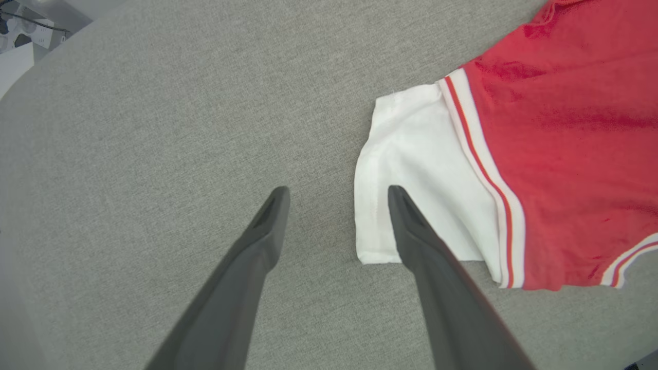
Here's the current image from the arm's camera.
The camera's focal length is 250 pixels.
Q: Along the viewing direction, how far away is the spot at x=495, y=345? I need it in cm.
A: 5.0 cm
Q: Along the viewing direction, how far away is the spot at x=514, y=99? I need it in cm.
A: 17.4 cm
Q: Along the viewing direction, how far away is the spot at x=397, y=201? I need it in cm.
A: 9.4 cm
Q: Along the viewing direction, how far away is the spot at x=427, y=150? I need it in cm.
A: 18.8 cm
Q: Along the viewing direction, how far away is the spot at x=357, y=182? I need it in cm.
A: 18.9 cm
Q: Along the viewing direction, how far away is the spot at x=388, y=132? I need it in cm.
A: 19.0 cm
